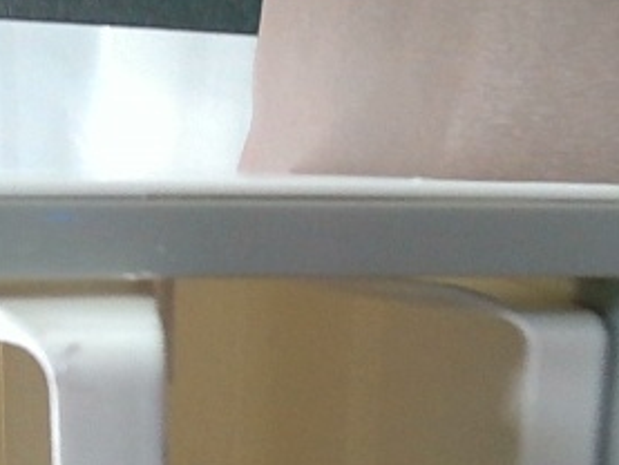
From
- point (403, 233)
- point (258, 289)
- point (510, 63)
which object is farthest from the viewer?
point (258, 289)

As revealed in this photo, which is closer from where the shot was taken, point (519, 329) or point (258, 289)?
point (519, 329)

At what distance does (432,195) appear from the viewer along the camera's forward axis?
0.12 meters

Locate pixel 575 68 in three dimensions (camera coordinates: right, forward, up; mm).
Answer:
(55, 192, 34)

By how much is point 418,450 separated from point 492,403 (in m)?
0.07

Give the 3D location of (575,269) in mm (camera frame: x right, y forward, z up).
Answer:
(36, 125, -5)

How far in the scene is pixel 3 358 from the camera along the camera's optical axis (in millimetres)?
258

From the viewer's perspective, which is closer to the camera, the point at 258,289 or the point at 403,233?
the point at 403,233

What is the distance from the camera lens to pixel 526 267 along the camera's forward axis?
0.402 ft

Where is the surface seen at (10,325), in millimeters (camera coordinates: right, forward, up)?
(-36, 99, -11)

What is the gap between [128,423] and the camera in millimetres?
96

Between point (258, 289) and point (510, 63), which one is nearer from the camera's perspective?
point (510, 63)

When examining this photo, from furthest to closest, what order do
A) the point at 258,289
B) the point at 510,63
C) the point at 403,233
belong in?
the point at 258,289 → the point at 510,63 → the point at 403,233

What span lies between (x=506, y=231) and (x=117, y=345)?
2.17 inches

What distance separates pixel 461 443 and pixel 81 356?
0.10m

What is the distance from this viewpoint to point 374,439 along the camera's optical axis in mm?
247

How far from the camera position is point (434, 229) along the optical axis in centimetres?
11.7

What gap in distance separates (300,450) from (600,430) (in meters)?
0.17

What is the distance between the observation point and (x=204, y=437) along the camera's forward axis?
0.982 feet

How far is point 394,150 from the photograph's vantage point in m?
0.30

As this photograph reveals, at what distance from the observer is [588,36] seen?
0.618 ft

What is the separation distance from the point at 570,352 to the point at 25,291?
0.260ft

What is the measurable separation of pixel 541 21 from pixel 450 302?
0.10m
